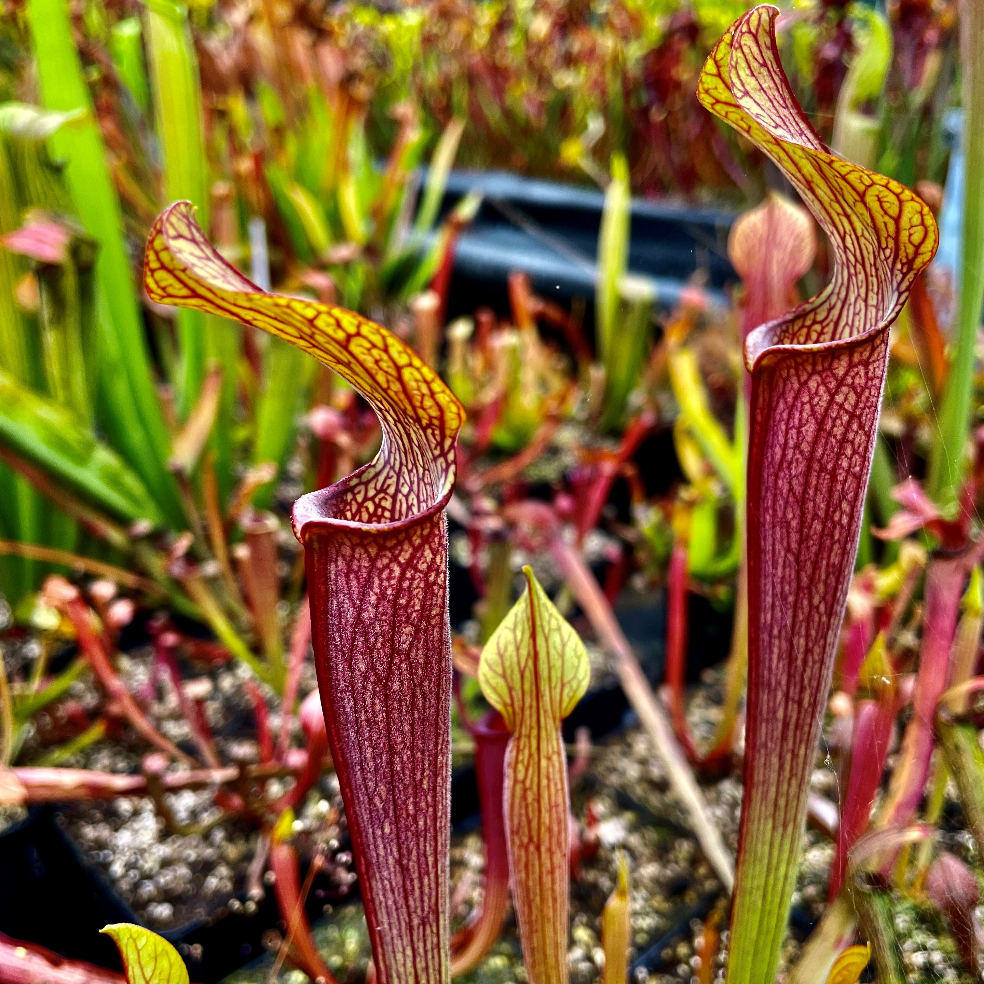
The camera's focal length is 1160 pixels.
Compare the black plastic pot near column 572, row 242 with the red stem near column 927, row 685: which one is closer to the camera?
The red stem

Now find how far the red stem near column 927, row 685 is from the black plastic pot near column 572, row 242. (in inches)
17.6 inches

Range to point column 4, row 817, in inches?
12.0 inches

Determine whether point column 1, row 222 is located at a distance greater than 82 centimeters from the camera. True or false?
False

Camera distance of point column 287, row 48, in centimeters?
59.1 centimeters

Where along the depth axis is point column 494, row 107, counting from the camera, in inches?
33.4 inches

